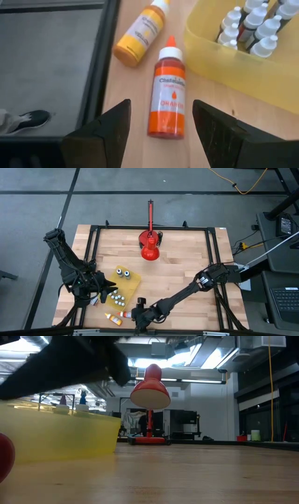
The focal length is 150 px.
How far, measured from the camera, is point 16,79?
49.18 inches

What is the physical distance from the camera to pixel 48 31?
1446 millimetres

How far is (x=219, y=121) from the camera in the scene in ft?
0.24

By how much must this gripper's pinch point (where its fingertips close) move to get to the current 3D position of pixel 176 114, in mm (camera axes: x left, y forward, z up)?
(-13, 24, -9)

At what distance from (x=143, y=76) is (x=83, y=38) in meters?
1.36

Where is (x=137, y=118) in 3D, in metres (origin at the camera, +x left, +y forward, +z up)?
(0.013, 0.170, -0.039)

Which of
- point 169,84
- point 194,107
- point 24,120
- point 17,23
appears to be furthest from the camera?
point 17,23

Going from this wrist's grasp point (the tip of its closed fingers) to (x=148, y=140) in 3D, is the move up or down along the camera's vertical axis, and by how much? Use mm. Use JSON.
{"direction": "down", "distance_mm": 42}

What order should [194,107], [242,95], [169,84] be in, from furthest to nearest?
[242,95] → [169,84] → [194,107]

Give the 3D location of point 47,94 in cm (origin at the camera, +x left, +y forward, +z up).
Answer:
(77.9, 115.5, -9.1)

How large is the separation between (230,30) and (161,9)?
92 millimetres

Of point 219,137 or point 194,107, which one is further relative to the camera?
point 194,107

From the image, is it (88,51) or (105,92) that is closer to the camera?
(105,92)

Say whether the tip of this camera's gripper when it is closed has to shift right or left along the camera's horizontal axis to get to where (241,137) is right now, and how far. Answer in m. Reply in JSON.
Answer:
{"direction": "right", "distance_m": 0.026}

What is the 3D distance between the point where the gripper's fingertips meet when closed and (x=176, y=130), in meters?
0.03

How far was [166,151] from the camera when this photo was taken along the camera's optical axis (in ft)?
0.50

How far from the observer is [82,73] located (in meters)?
1.21

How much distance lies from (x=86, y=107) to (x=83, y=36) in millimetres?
1376

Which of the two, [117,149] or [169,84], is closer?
[117,149]

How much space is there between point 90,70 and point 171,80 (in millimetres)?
115

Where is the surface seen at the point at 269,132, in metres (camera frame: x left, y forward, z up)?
(-0.121, 0.150, -0.049)

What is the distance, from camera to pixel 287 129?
0.490ft

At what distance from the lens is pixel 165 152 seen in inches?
5.98

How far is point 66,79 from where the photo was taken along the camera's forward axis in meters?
1.20

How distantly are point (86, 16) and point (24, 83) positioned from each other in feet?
2.67

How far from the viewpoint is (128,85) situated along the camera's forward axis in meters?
0.19

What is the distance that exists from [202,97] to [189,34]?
0.08 m
